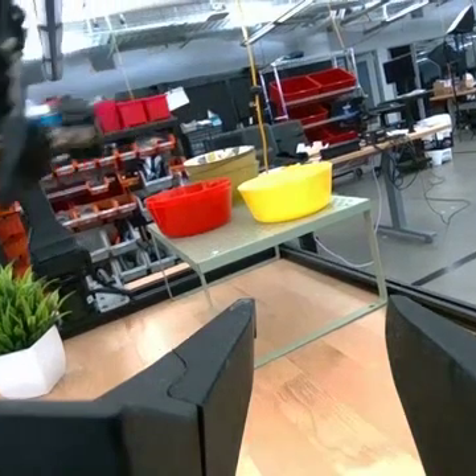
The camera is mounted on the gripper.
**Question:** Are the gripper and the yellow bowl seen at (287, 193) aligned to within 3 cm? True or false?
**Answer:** false

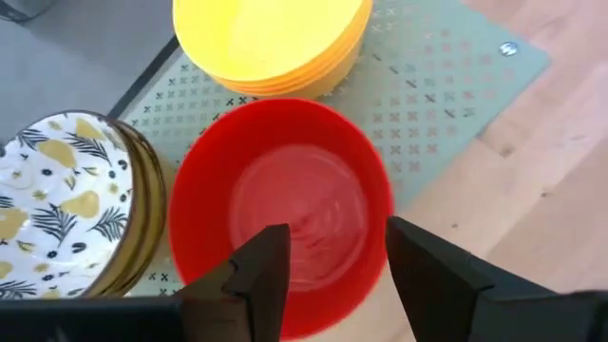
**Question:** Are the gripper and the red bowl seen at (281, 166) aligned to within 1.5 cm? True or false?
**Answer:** false

